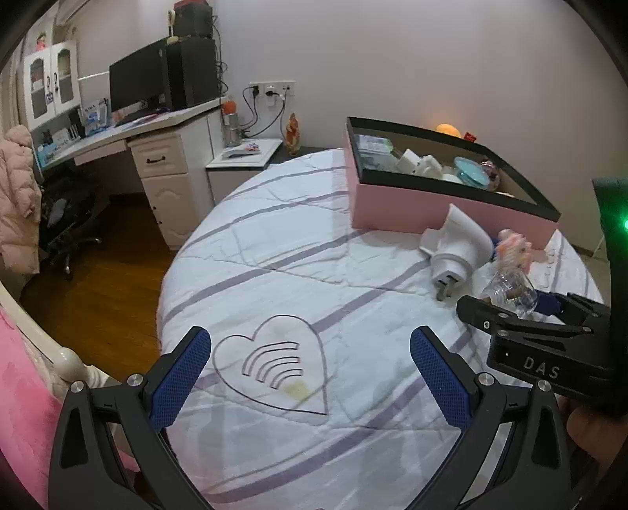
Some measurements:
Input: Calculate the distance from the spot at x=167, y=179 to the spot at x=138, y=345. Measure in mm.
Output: 759 millimeters
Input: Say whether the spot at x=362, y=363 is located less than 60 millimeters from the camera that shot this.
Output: No
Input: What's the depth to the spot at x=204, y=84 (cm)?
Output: 88.3 centimeters
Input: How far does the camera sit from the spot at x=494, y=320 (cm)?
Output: 10.9 centimeters
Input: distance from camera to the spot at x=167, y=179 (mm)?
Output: 915 millimeters
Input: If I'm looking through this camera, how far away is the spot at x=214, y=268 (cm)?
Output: 17.9 centimeters
